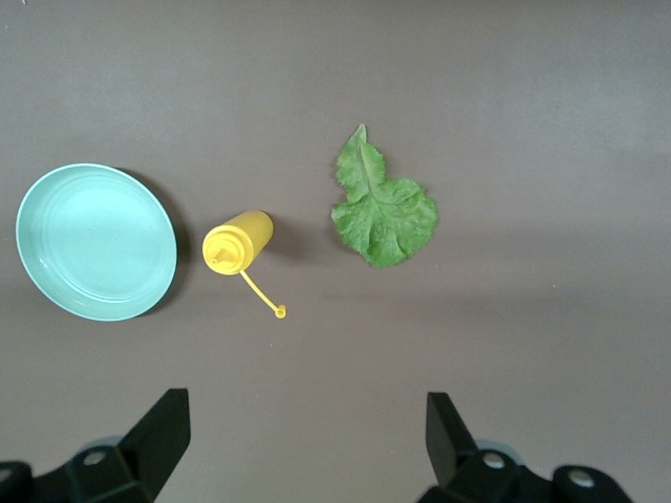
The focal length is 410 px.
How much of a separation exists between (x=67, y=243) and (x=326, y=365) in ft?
1.218

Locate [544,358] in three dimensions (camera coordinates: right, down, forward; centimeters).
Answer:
(28.0, 14.4, 54.7)

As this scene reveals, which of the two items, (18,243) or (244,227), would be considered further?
(18,243)

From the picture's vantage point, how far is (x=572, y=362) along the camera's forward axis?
0.548 meters

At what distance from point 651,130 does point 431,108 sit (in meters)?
0.262

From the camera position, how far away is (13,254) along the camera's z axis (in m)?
0.526

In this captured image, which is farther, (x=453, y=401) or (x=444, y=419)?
(x=453, y=401)

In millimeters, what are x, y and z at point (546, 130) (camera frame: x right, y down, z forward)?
(247, -145, 477)

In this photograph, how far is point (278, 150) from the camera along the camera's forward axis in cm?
48.9

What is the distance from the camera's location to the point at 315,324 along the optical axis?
0.541m

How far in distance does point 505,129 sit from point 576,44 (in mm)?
117

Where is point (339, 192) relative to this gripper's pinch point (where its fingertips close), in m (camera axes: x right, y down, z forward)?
(0.012, -0.134, 0.336)

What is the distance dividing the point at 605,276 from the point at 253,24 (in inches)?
20.87

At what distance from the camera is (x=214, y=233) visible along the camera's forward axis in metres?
0.373

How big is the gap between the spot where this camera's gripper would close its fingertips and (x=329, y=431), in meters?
0.461

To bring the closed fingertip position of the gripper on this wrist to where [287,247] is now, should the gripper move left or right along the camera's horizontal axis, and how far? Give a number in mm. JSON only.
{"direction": "left", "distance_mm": 53}

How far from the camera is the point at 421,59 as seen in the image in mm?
461

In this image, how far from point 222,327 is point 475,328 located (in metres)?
0.338

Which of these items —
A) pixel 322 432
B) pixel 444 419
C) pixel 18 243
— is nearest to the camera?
pixel 444 419

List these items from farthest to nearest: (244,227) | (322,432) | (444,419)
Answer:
(322,432)
(244,227)
(444,419)

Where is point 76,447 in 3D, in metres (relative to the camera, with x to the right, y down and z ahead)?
(-0.389, 0.289, 0.596)

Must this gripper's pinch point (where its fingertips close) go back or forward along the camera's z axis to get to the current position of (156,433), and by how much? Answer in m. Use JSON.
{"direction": "back", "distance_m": 0.044}

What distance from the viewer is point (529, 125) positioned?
47.6 centimetres

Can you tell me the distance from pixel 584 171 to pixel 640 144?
0.227 feet

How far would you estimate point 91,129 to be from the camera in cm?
48.7

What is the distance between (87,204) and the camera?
502 mm

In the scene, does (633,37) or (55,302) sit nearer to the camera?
(633,37)
